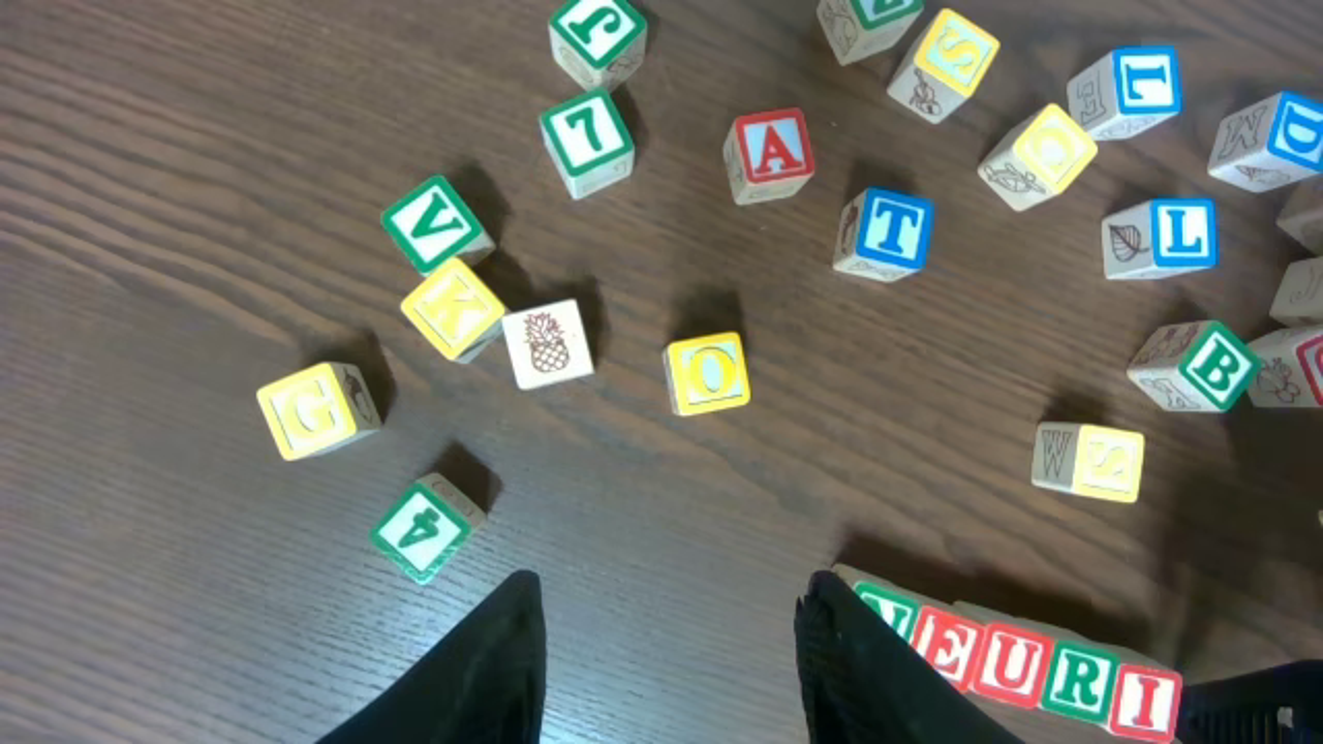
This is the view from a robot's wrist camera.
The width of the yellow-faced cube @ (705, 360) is 3 cm.
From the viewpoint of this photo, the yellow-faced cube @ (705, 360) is 27 cm away.
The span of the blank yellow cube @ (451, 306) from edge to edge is 3 cm.
